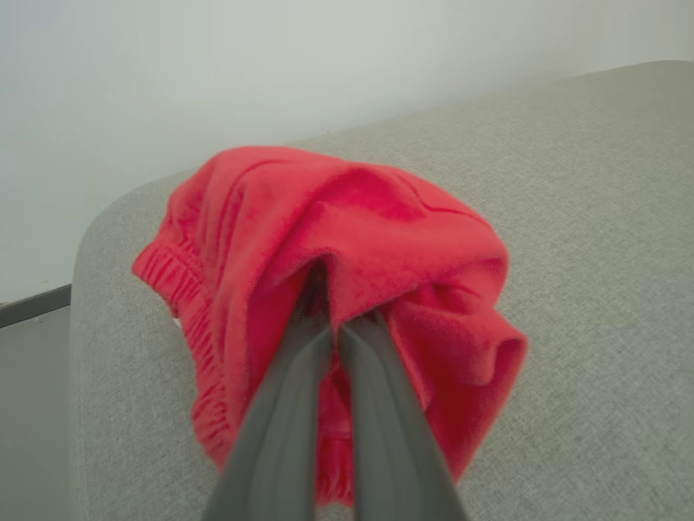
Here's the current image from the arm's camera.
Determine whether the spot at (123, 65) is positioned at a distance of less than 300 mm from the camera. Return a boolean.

false

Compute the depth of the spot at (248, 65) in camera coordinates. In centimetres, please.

53.8

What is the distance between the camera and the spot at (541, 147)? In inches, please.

13.6

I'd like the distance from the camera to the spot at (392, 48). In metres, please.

0.635

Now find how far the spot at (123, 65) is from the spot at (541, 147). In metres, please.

0.505

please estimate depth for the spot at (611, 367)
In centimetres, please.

19.6

